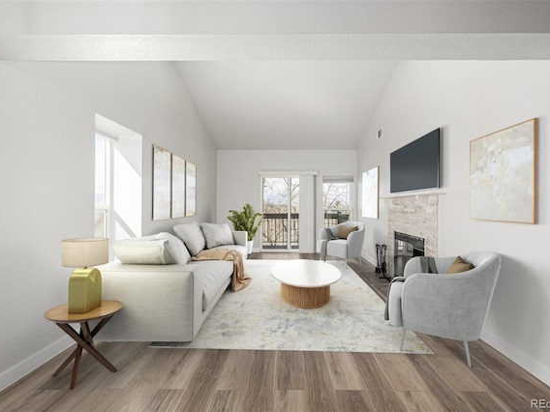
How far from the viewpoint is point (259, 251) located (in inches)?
283

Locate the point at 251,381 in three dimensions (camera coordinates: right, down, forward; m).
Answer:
(-0.16, 1.21, 1.92)

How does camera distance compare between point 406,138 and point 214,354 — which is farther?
point 406,138

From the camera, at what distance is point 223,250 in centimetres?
399

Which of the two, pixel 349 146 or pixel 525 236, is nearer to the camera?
pixel 525 236

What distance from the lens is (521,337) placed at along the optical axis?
6.77 feet

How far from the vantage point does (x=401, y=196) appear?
4.25 meters

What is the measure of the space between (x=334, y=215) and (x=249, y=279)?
3.70 meters

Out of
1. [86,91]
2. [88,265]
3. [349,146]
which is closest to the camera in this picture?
[88,265]

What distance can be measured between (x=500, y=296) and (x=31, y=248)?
146 inches

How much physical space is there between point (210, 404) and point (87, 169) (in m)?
2.23

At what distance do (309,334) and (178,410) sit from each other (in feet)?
4.19

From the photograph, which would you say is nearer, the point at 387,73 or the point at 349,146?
the point at 387,73

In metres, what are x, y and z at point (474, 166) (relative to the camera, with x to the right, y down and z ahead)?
(1.91, -0.37, 2.58)

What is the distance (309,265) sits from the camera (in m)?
3.85

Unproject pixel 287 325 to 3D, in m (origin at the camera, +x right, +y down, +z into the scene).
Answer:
(0.13, 1.19, 2.77)

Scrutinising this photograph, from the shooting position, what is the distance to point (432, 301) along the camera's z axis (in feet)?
6.90

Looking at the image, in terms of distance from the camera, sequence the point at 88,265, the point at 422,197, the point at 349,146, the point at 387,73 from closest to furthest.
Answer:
the point at 88,265 < the point at 422,197 < the point at 387,73 < the point at 349,146

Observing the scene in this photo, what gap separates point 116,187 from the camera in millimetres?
3508

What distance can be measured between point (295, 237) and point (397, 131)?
12.6ft

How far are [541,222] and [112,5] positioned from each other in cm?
314

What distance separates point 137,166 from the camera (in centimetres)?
351

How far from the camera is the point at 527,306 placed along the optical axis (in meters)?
2.03
